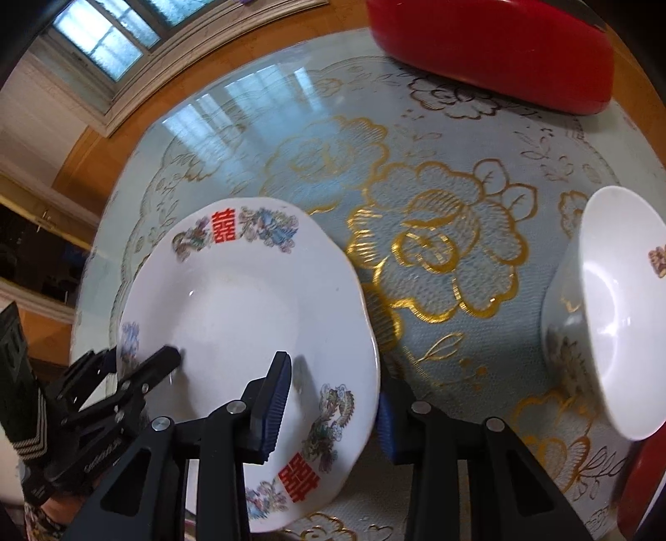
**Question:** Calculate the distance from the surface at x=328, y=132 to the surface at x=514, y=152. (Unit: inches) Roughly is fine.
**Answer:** I'd say 6 inches.

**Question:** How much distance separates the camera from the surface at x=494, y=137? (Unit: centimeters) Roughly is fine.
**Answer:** It's roughly 14 centimeters from the lens.

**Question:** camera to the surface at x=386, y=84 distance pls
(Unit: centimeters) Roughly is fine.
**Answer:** I'd say 19 centimeters.

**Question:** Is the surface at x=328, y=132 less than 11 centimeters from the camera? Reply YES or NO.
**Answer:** NO

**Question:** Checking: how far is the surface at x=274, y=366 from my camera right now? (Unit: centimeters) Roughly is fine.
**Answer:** Estimated at 10 centimeters.

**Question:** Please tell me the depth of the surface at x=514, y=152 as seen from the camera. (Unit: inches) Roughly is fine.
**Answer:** 5 inches.

